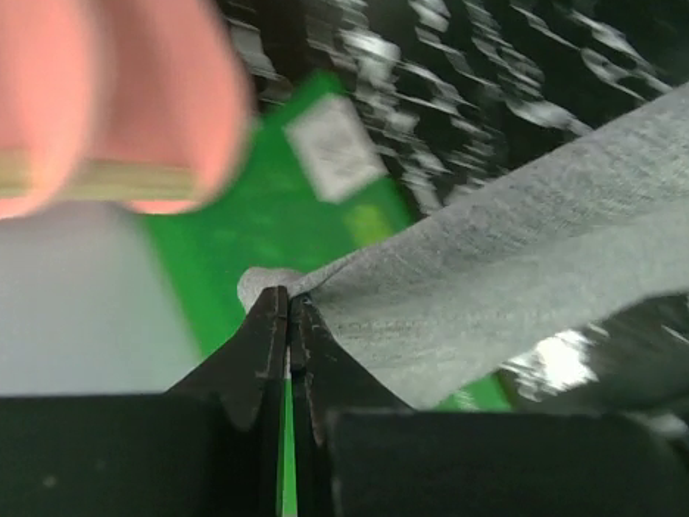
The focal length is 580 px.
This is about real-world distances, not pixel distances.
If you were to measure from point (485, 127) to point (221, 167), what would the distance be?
0.212 meters

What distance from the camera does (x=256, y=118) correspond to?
48.1cm

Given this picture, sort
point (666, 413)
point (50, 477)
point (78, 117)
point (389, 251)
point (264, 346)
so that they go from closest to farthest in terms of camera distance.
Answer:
1. point (50, 477)
2. point (264, 346)
3. point (389, 251)
4. point (78, 117)
5. point (666, 413)

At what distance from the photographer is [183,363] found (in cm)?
52.6

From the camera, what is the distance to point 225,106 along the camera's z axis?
46.2cm

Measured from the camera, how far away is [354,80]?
17.66 inches

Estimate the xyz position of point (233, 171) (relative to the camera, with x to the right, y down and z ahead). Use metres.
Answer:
(-0.098, -0.076, 0.495)

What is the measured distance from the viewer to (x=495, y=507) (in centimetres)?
3.2

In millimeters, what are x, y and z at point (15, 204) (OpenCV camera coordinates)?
(-202, -33, 335)

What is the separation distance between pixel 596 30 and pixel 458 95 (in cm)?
9.7

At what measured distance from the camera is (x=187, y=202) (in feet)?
1.614

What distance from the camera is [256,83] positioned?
0.481m

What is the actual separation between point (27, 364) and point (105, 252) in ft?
0.455

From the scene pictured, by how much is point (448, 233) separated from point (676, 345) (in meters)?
0.326

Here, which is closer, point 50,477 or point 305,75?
point 50,477

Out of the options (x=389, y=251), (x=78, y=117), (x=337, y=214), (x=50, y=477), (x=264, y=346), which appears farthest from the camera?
(x=337, y=214)

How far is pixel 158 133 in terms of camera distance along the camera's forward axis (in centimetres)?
48.9

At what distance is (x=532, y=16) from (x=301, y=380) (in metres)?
0.384

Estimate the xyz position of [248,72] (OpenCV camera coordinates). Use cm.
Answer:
(-8.3, -16.0, 48.2)

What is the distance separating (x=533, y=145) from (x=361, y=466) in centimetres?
40.4

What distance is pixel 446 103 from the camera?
1.393 ft

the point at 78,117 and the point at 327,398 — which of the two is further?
the point at 78,117

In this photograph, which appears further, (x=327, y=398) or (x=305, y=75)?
(x=305, y=75)
